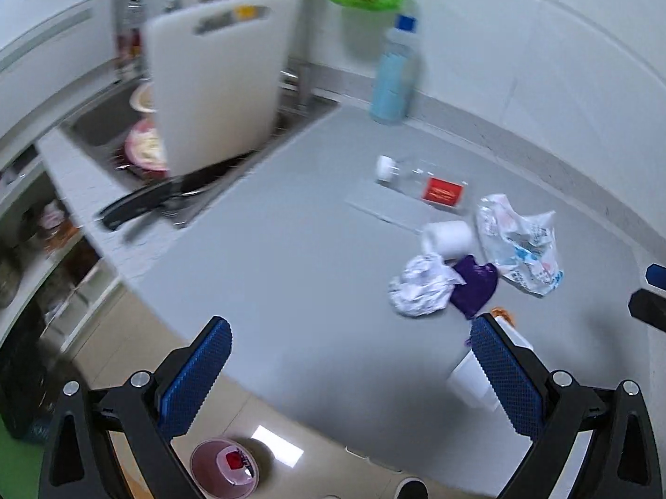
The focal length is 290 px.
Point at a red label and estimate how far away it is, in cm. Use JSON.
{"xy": [444, 193], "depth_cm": 34.3}
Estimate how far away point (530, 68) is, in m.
0.361
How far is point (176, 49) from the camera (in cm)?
20.9
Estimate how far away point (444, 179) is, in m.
0.339
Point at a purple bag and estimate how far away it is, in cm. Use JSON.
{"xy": [475, 284], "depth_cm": 27.5}
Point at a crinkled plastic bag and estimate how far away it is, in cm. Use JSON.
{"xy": [519, 246], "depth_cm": 30.3}
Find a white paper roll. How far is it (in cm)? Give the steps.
Pixel: (447, 237)
Edges: (445, 221), (450, 259)
Apparent size = sqrt((450 - 445)**2 + (259 - 221)**2) = 38 px
Real size ~ 4.2 cm
Distance = focal length * real size / apparent size = 290 * 4.2 / 38 = 32.1 cm
